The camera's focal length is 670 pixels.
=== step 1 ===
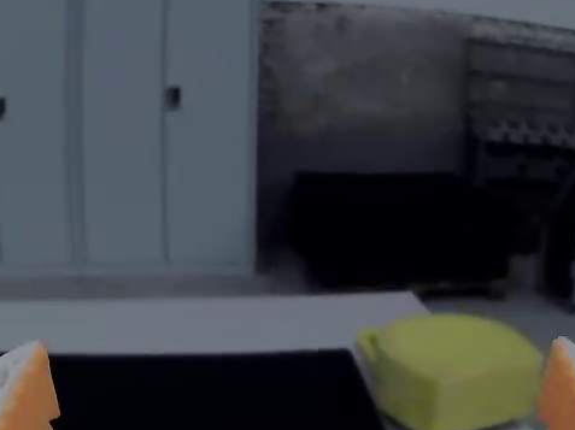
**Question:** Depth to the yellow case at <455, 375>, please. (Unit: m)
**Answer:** 0.68

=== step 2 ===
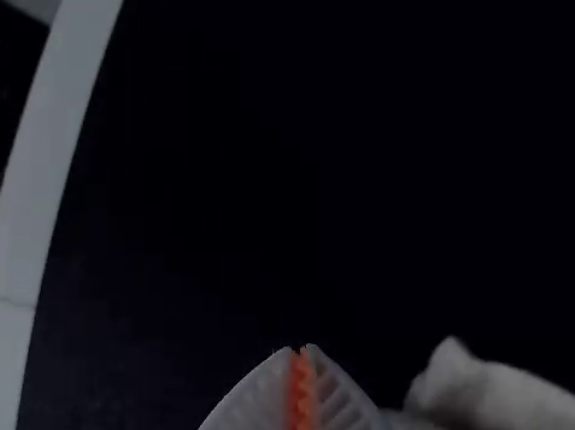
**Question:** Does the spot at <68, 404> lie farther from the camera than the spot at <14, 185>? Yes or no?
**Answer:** no

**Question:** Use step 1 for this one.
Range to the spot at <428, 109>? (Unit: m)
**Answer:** 3.97

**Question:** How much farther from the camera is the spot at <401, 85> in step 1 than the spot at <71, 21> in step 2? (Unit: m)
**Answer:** 3.14

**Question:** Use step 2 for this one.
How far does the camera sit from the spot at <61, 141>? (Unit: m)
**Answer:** 0.69

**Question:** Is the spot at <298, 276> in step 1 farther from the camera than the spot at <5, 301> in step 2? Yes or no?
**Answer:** yes

